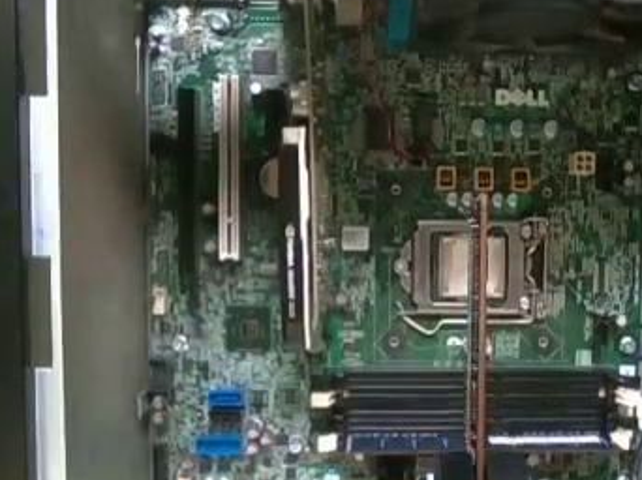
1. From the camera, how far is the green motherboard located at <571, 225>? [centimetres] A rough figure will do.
36
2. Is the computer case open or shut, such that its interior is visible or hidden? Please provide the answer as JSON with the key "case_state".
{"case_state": "open"}
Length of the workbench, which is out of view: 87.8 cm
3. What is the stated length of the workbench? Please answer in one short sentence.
The stated length of the workbench is 87.8 cm.
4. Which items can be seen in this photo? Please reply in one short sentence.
The photo shows a green circuit board with a processor in its socket, memory slots, expansion slots, blue connectors and an upright expansion card.
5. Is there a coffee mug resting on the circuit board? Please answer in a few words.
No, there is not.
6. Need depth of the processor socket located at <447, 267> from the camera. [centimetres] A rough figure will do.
36
